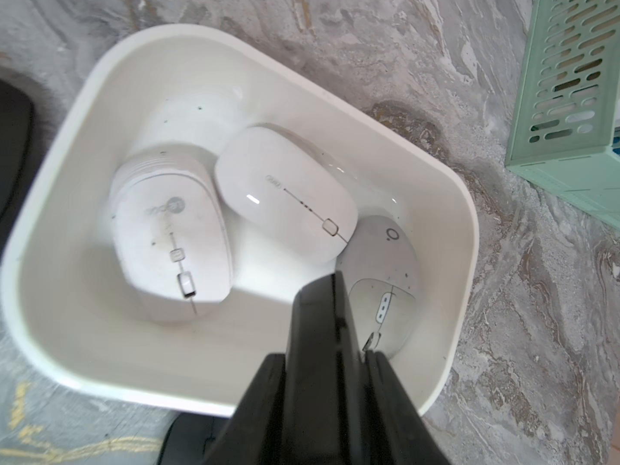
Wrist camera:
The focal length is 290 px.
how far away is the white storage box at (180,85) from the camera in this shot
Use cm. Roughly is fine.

18 cm

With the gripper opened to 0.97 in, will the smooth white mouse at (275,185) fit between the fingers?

no

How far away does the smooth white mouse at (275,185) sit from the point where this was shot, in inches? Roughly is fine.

8 in

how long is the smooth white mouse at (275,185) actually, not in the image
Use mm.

109 mm

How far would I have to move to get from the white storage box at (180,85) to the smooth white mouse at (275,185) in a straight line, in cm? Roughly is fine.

8 cm

